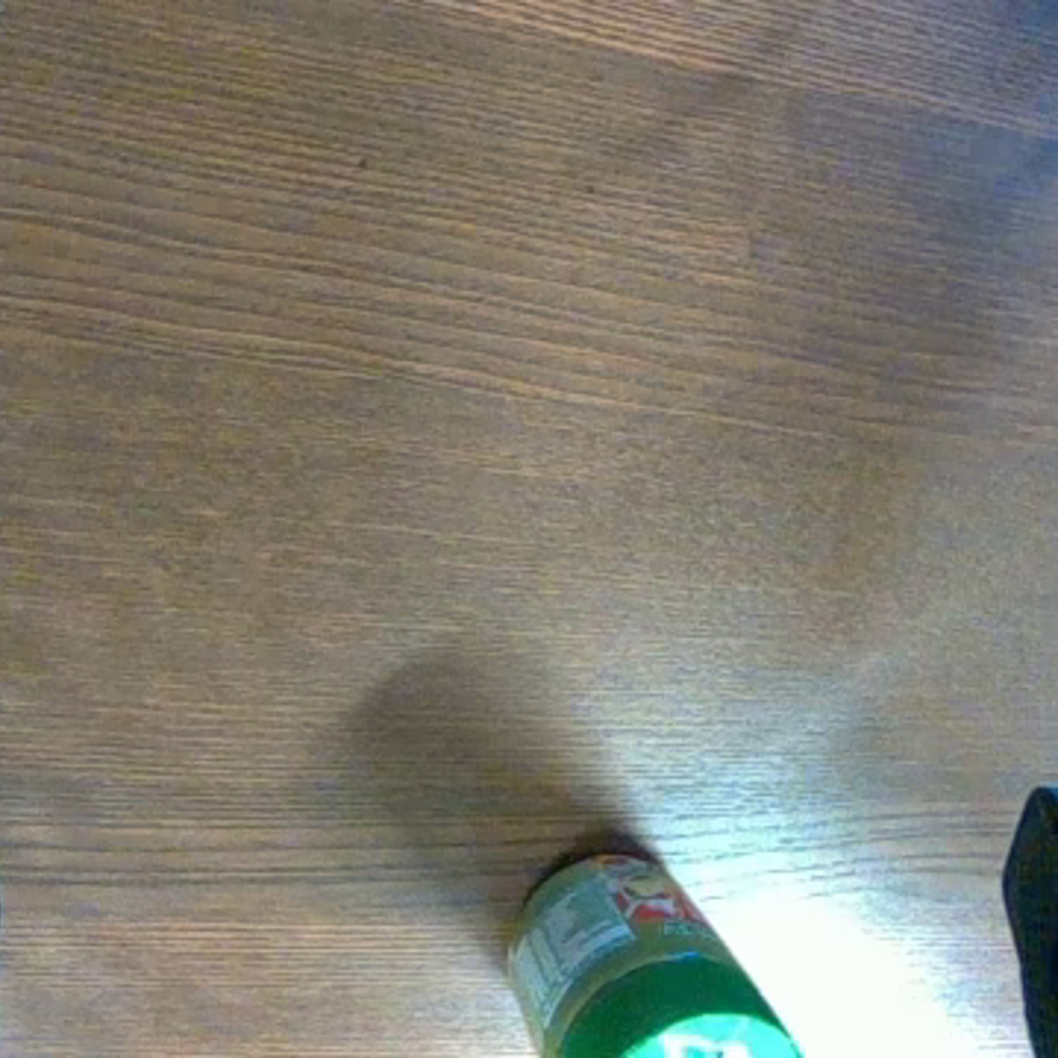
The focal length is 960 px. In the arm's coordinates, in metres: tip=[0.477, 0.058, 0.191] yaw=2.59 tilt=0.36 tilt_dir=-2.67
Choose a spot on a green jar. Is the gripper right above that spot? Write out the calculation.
Green jar: at (636, 988)
Going straight down, the gripper lands at: (346, 543)
Gap right in the image ≈ 0.073 m
Gap up in the image ≈ -0.113 m
Image right, in the arm's axes = (cos(yaw), sin(yaw)) = (cos(2.59), sin(2.59)) = (-0.852, 0.524)
Image up, in the arm's axes = (-sin(yaw), cos(yaw)) = (-0.524, -0.852)
Move = gap right * image right + gap up * image up = 0.073 * (-0.852, 0.524) + (-0.113) * (-0.524, -0.852) = (-0.003, 0.135) m
Goal = tip + move = (0.477, 0.058) + (-0.003, 0.135) = (0.474, 0.193) m
Distance to move = sqrt((-0.003)^2 + 0.135^2) = 0.135 m
Lined up (within 0.02 m)? 0.135 >= 0.02, so no
